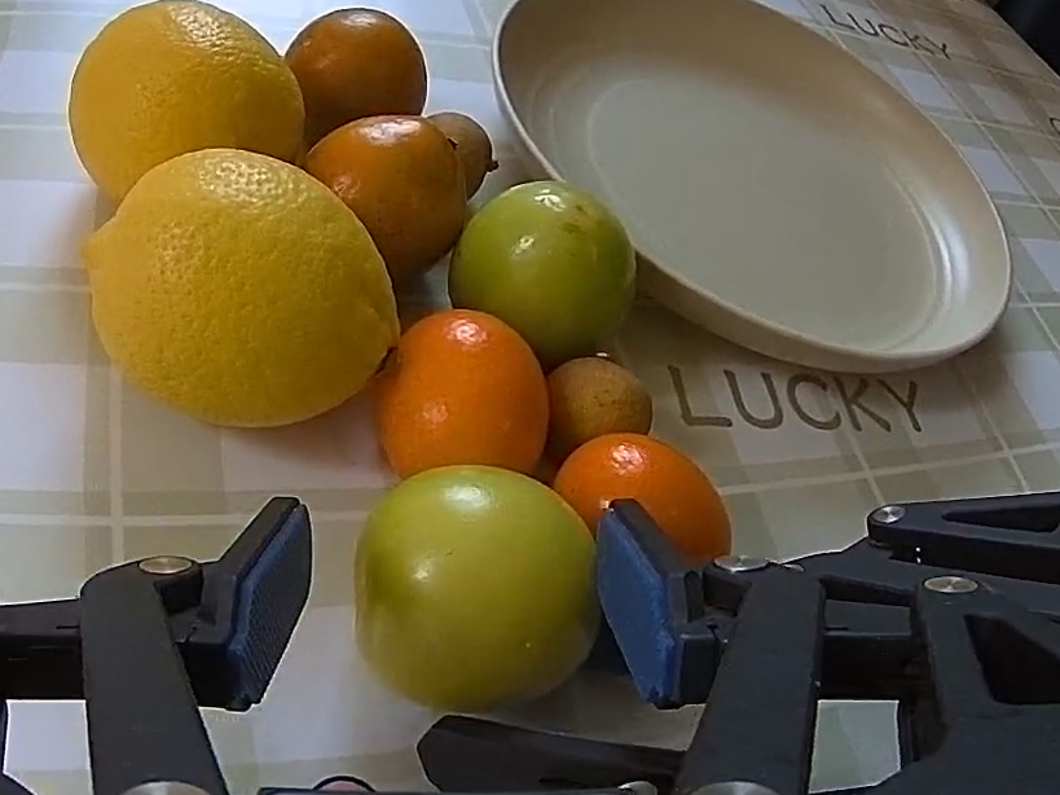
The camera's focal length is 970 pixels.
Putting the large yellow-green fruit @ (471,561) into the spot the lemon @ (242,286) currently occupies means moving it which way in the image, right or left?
Left

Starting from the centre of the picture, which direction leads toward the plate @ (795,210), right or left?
Right

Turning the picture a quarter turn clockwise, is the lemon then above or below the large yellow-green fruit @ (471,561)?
Above

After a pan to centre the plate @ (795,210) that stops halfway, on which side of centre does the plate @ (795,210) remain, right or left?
Right

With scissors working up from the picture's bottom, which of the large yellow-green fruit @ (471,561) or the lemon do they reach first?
The large yellow-green fruit

